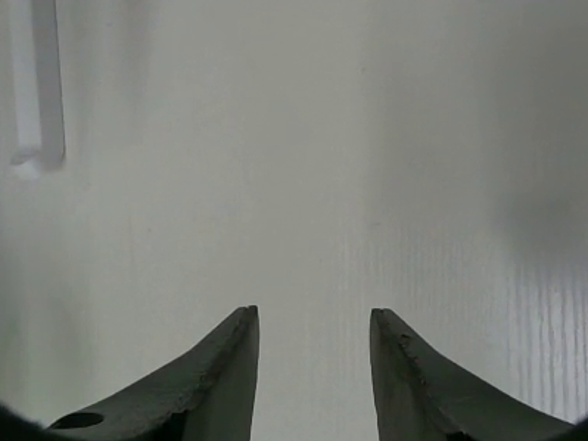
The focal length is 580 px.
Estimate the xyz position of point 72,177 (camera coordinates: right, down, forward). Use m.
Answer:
(-0.166, -0.032, 0.426)

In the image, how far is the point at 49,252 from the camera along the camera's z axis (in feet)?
1.489

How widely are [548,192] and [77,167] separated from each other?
12.86 inches

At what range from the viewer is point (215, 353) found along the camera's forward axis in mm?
111

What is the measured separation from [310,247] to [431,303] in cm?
7.4

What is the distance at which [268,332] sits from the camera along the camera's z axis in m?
0.334

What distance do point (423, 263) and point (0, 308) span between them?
0.402 meters

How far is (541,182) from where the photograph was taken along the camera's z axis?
24.2 centimetres

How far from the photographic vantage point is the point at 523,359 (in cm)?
25.3

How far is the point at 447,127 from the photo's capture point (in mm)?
263

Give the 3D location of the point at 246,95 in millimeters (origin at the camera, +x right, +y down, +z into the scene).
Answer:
(-28, -72, 325)

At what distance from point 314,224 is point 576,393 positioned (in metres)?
0.152

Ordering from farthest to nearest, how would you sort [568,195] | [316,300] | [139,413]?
[316,300], [568,195], [139,413]

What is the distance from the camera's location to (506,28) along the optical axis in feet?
0.798

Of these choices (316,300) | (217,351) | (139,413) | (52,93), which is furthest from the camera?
(52,93)

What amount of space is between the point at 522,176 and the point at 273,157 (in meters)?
0.135

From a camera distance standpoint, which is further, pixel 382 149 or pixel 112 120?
pixel 112 120

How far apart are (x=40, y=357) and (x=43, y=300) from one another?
5.3 centimetres

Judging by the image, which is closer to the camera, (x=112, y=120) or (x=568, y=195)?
(x=568, y=195)

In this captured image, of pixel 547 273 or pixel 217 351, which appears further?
pixel 547 273

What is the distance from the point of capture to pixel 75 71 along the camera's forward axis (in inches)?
16.17

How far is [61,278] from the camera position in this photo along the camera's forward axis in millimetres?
448

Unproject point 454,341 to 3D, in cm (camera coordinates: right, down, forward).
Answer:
(7.8, 5.9, 27.3)
